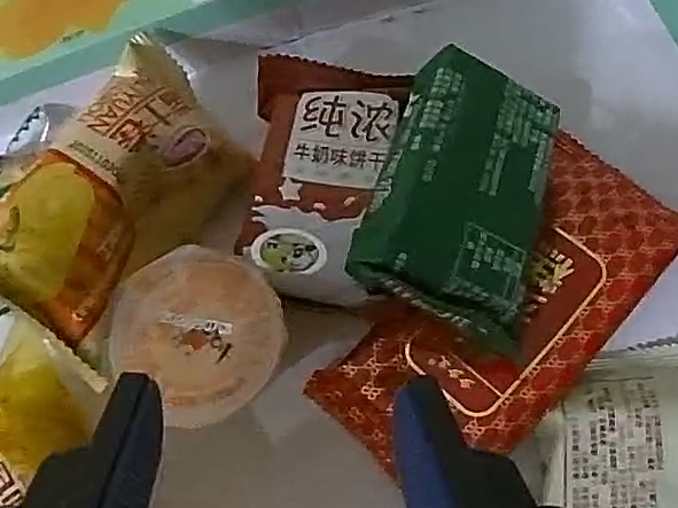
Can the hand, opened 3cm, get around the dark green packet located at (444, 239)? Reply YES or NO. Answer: NO
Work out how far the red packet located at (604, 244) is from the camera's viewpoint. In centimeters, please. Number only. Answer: 18.7
